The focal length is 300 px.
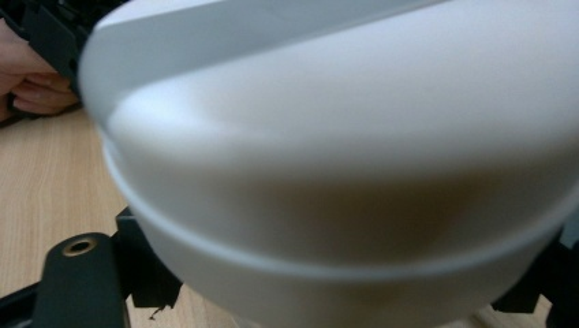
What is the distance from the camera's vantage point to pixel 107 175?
19.6 cm

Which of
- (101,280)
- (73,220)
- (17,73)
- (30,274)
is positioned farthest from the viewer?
(17,73)

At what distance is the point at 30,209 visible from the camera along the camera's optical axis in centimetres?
18.0

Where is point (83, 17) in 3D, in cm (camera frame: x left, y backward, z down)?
(13.9, -19.9, -9.9)

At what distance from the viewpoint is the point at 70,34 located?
0.185 meters

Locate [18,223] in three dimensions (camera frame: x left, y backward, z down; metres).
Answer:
(0.159, -0.173, 0.035)

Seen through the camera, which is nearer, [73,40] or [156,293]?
[156,293]

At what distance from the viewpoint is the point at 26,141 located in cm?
23.3

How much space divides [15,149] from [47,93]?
0.049m

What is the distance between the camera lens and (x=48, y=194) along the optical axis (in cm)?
18.8

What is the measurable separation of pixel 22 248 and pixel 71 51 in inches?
4.78

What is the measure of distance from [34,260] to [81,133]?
0.115 m

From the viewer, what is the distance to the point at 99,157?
210 millimetres

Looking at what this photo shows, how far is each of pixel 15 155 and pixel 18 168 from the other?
0.065 feet

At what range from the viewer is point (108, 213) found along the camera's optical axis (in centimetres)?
17.2

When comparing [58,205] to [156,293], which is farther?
[58,205]

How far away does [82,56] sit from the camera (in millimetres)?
185
